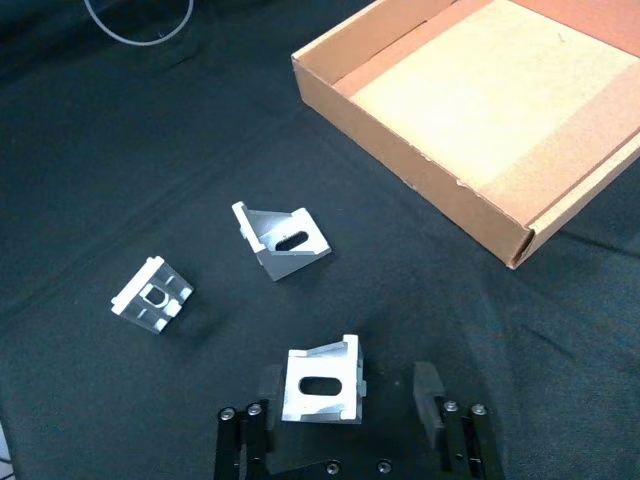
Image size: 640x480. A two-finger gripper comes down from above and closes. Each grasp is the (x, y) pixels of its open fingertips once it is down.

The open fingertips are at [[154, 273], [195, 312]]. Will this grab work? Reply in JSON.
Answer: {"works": true}

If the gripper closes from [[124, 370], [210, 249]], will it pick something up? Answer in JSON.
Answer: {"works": true}

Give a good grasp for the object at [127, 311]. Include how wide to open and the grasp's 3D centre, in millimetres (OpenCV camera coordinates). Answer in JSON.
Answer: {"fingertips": [[132, 332], [196, 274]], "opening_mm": 47, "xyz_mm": [-88, 35, 225]}

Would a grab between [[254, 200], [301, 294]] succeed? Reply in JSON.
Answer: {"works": true}

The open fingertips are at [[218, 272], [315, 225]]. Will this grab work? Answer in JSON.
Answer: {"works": true}

